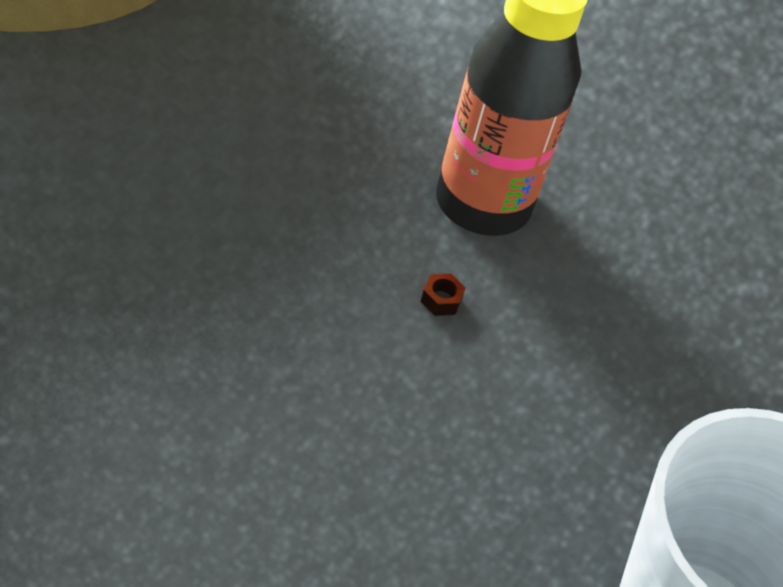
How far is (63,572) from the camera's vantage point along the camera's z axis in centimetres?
42.4

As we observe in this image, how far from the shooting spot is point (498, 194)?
53.5cm

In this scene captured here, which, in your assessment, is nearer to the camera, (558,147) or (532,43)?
(532,43)

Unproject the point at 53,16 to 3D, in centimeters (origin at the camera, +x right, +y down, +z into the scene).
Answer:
(-16.1, -13.2, 59.0)

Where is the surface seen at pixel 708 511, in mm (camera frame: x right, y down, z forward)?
(113, 77, 439)

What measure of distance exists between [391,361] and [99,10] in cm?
23.7

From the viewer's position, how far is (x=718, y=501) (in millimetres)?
435

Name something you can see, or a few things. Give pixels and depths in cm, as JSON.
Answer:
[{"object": "nut", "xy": [446, 287], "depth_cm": 52.8}]

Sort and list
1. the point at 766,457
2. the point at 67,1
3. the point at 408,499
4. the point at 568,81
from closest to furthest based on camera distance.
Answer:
the point at 766,457
the point at 408,499
the point at 568,81
the point at 67,1

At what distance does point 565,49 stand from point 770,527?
19.7 cm

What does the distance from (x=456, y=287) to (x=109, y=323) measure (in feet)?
0.470

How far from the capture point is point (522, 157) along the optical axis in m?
0.518

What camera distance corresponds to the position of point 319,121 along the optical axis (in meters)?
0.585

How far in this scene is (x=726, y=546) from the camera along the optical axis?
45.0cm

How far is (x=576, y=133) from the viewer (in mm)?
609

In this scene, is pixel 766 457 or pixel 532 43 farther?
pixel 532 43

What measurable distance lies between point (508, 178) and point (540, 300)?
0.180ft

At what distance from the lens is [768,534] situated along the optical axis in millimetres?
437
